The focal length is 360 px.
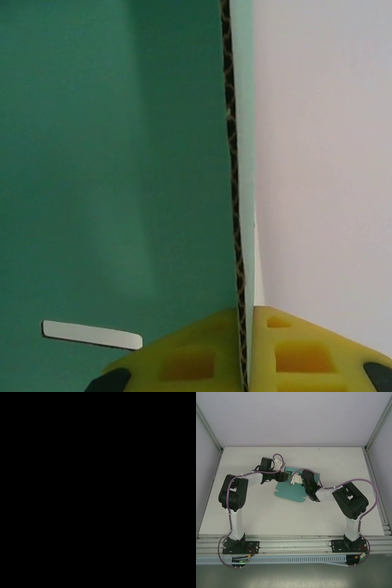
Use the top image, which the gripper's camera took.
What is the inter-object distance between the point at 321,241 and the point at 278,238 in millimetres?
49

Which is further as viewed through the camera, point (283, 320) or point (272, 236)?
point (272, 236)

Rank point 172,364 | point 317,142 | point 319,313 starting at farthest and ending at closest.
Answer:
point 319,313 > point 317,142 > point 172,364

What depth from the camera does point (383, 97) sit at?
0.957 feet

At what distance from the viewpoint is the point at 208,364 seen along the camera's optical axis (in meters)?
0.073

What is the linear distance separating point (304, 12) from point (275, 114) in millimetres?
93

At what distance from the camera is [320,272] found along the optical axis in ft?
1.228

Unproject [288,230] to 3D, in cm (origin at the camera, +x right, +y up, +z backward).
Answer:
(9.9, -3.7, -38.1)

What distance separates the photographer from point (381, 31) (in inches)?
10.89

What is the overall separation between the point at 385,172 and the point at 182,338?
0.296 m

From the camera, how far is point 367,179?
32.0 cm

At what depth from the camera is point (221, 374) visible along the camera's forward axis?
0.063 m

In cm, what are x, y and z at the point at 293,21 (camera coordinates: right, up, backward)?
(8.6, 15.5, -30.7)

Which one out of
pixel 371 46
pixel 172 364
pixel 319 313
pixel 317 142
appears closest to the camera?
pixel 172 364

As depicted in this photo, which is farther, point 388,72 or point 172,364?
point 388,72

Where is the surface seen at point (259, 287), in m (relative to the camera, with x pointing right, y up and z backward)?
(0.075, -0.107, -0.420)

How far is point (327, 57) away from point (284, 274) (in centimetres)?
23.2

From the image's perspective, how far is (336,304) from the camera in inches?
14.77

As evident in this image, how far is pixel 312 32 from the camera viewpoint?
0.302 meters

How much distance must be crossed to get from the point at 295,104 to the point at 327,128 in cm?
3.8

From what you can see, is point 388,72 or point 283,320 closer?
point 283,320

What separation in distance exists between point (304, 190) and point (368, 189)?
0.062 m

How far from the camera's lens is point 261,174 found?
1.237ft
